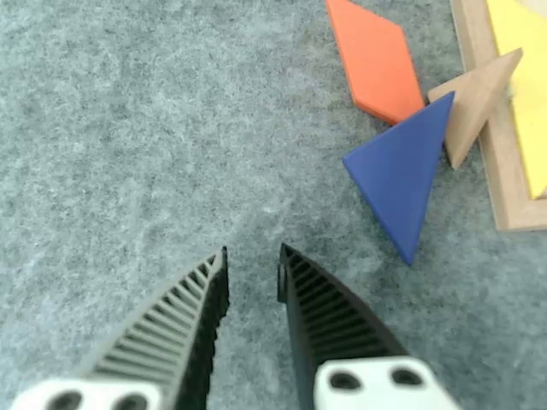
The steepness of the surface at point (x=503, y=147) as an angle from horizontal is 3 degrees.
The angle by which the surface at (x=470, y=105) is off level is 45 degrees.
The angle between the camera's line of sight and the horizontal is 77 degrees.
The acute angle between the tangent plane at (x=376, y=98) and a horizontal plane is 10 degrees.
